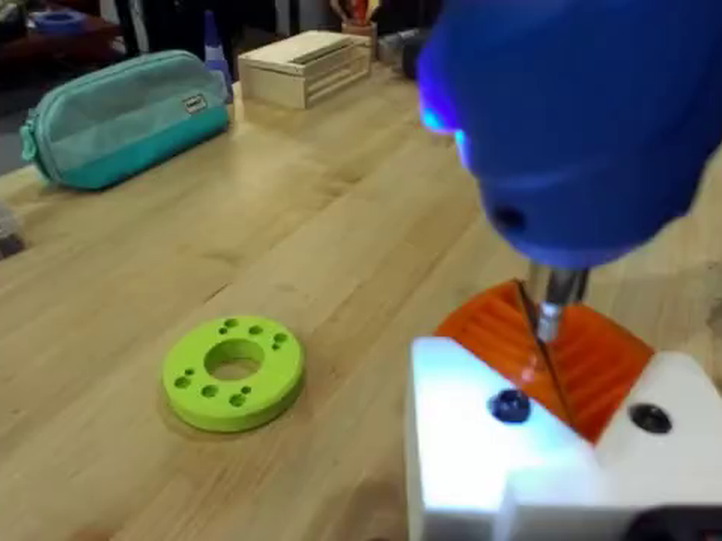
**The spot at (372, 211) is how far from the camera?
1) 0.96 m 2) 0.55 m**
2

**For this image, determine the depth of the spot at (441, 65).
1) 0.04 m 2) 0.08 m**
2

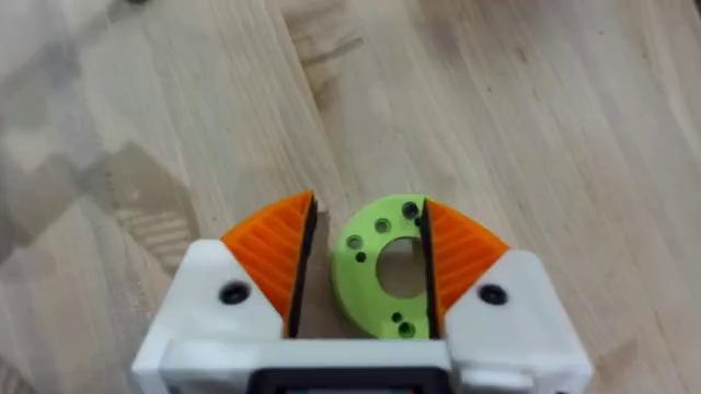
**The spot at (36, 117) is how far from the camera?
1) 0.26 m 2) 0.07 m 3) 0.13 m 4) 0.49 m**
1

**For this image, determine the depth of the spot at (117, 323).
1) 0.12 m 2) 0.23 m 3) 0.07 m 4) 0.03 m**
2

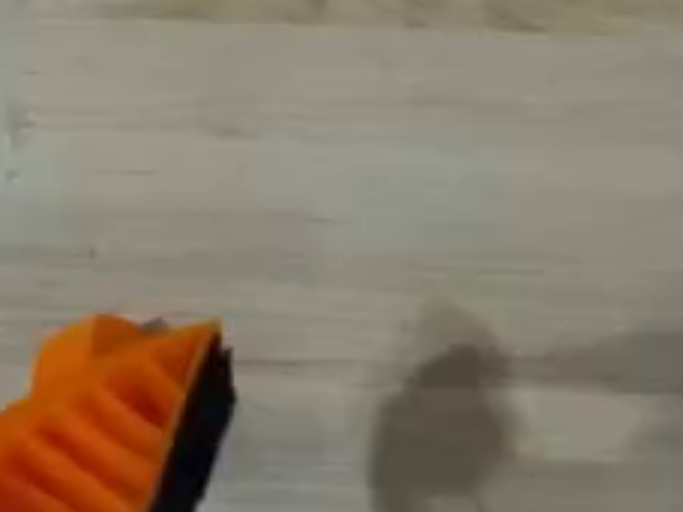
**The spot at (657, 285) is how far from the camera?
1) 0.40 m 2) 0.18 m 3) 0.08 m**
1

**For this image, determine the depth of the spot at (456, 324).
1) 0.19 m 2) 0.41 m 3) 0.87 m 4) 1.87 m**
2

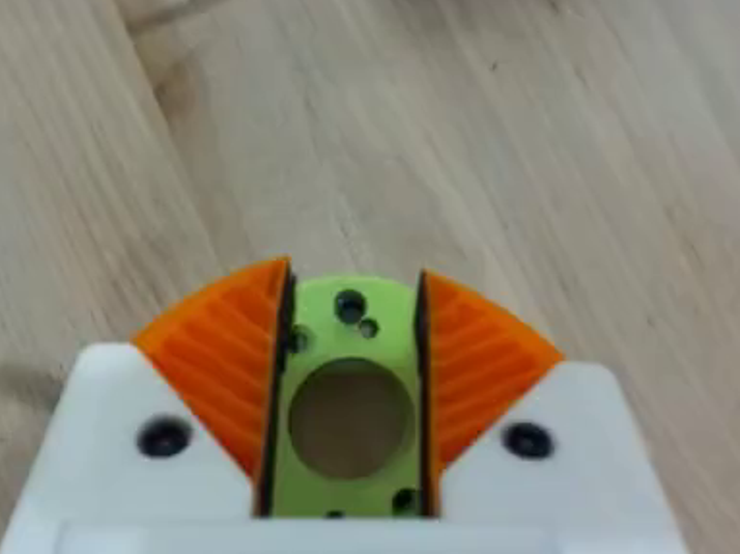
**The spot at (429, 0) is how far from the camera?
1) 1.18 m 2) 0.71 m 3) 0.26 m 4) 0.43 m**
3

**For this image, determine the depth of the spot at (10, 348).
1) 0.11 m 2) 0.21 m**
2

